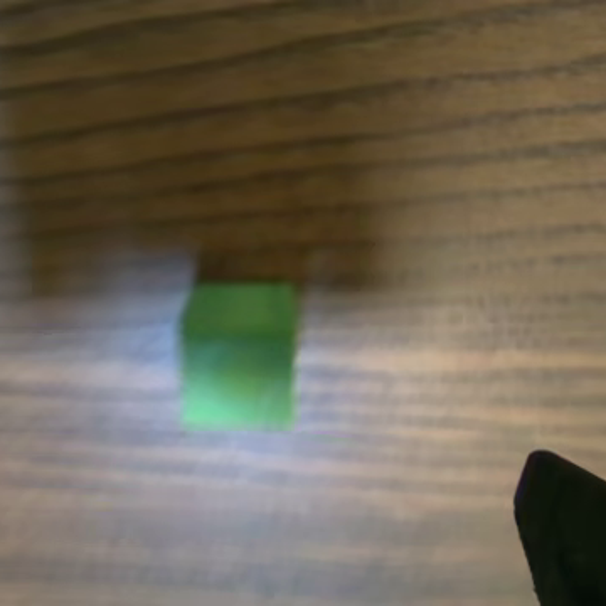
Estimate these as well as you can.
Robot, how far forward along the gripper's pointing direction is the green cube from your fingertips?
a) 3.0 centimetres
b) 1.9 centimetres
a) 3.0 centimetres
